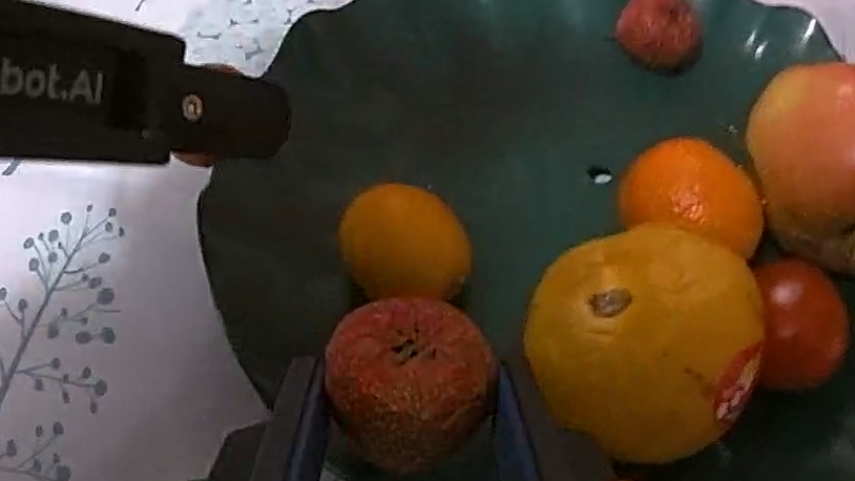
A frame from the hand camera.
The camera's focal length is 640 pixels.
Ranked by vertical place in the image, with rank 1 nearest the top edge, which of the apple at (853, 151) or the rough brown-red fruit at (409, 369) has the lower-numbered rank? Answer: The apple.
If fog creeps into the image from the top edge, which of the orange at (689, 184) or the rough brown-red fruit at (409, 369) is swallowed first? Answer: The orange.
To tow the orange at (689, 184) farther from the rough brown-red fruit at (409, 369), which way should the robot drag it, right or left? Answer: Right.
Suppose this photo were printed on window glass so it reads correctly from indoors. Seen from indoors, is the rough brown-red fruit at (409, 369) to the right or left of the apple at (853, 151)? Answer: Left.
